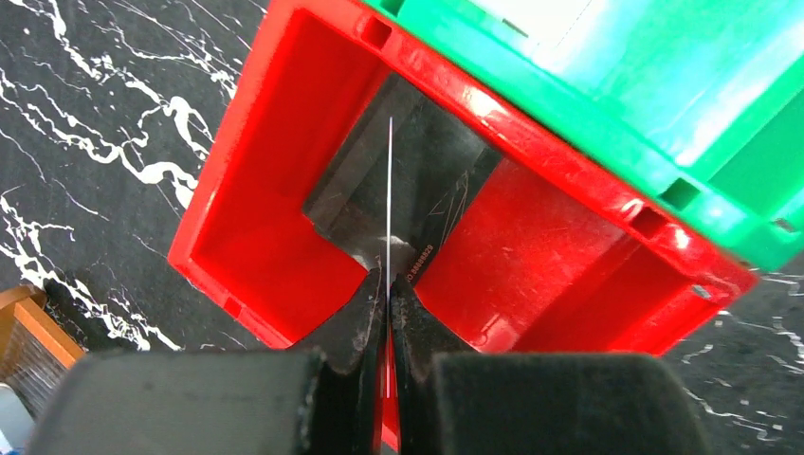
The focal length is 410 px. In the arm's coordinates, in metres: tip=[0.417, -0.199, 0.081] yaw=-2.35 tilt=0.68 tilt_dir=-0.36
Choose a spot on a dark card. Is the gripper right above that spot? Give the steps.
Dark card: at (446, 209)
Spot straight below the gripper: (425, 239)
Offset right in the picture ≈ 0.009 m
Offset up in the picture ≈ 0.015 m
Picture right, in the arm's axes = (cos(yaw), sin(yaw)) = (cos(-2.35), sin(-2.35)) = (-0.703, -0.711)
Picture up, in the arm's axes = (-sin(yaw), cos(yaw)) = (0.711, -0.703)
Move = offset right × picture right + offset up × picture up = 0.009 × (-0.703, -0.711) + 0.015 × (0.711, -0.703) = (0.004, -0.017) m
Target = tip + move = (0.417, -0.199) + (0.004, -0.017) = (0.421, -0.216) m
Length of the move = √(0.004² + (-0.017)²) = 0.017 m
Lined up (within 0.02 m)? 0.017 < 0.02, so yes
